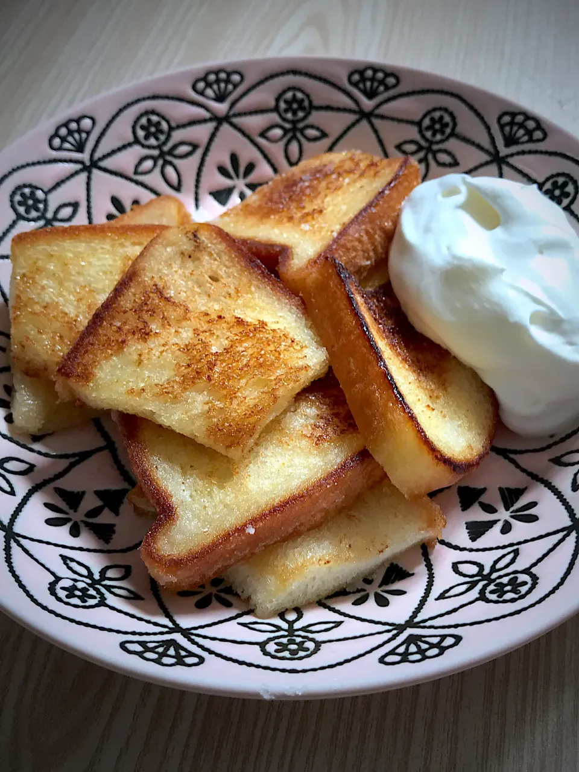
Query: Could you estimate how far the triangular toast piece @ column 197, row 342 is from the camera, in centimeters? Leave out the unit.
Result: 31.7
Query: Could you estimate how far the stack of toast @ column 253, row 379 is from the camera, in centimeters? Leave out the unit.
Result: 31.0
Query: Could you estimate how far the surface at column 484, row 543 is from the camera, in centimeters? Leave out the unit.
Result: 30.6
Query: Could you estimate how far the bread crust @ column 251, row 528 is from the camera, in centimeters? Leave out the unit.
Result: 29.0
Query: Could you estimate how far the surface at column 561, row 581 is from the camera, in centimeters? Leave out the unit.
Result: 27.9
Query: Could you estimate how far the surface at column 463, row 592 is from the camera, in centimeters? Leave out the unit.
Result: 29.1
